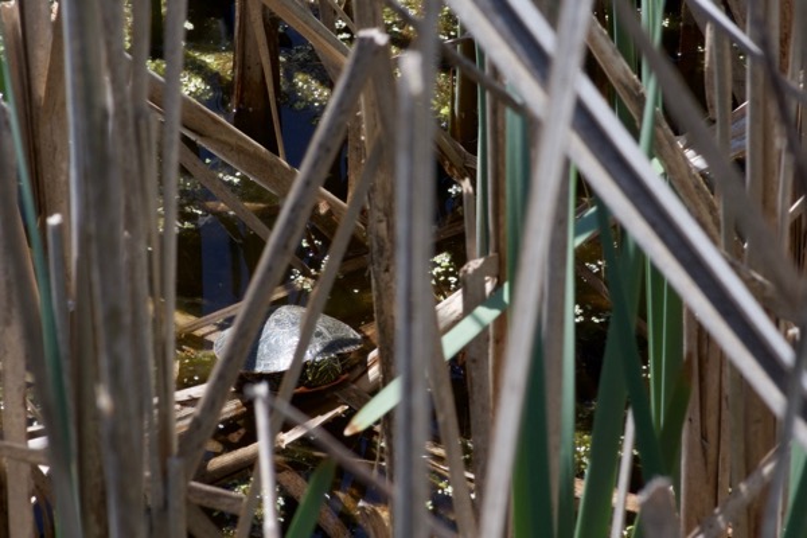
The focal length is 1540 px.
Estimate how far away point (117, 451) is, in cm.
115.7
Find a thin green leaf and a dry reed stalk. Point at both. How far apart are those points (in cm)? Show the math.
Thin green leaf: pixel (448, 353), depth ≈ 140.6 cm
Dry reed stalk: pixel (281, 241), depth ≈ 119.8 cm
Offset across the image ≈ 16.8 cm
Depth offset = 140.6 - 119.8 = 20.8 cm
Total distance = sqrt(offset across the image^2 + depth offset^2) = sqrt(16.8^2 + 20.8^2) = 26.7 cm
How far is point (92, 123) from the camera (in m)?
1.103
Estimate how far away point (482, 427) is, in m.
1.583
